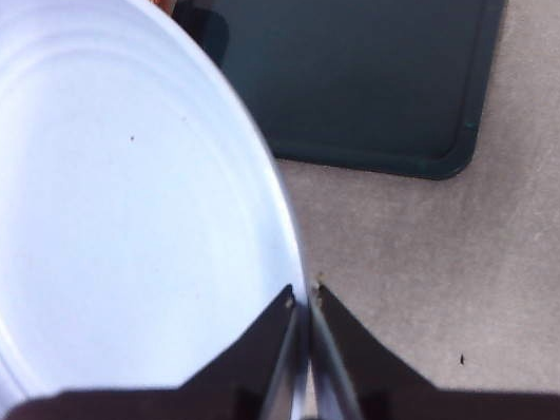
Tell me how far into the scene pixel (387, 375) sits, measured from the camera. Give it in cm. Digits only.
Answer: 8.4
The black tray at pixel (349, 59) vs pixel (193, 235): is the first one farther from the camera? Write 1 for yes and 0 for no.
Answer: 1
checking depth order, pixel (470, 16) or the blue plate at pixel (108, 196) nearer the camera?
Answer: blue plate at pixel (108, 196)
which is nearer, pixel (25, 231) or pixel (468, 147)
Answer: pixel (25, 231)
